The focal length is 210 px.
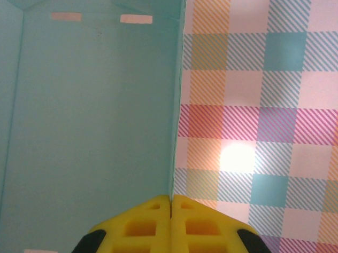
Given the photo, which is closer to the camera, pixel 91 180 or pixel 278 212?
pixel 91 180

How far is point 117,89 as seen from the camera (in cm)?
13.0

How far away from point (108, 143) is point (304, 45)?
54.6 centimetres

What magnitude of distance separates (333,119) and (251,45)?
26.8 cm

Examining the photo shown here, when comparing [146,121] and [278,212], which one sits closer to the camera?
[146,121]

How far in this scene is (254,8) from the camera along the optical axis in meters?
0.495

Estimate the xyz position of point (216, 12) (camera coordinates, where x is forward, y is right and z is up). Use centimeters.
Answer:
(50.8, 11.6, 27.8)

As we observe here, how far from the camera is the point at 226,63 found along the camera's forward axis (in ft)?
1.715

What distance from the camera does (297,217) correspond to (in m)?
0.554

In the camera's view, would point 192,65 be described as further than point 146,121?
Yes

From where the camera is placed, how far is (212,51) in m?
0.523

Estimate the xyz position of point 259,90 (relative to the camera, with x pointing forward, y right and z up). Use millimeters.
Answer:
(521, 225, 88)

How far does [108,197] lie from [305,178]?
0.571 metres

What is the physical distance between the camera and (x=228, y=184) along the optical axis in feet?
1.868

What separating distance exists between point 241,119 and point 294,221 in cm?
31.0

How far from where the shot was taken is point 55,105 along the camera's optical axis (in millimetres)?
132

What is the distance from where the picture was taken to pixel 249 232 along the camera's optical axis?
0.062 meters

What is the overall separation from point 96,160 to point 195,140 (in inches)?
17.79

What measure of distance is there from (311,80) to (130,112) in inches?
20.90

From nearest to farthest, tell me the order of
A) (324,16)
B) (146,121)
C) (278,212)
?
(146,121), (324,16), (278,212)

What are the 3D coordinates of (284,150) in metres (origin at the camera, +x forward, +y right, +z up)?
(0.534, 0.295, -0.062)

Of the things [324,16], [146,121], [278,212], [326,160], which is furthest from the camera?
[278,212]

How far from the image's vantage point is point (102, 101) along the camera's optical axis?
0.425 ft
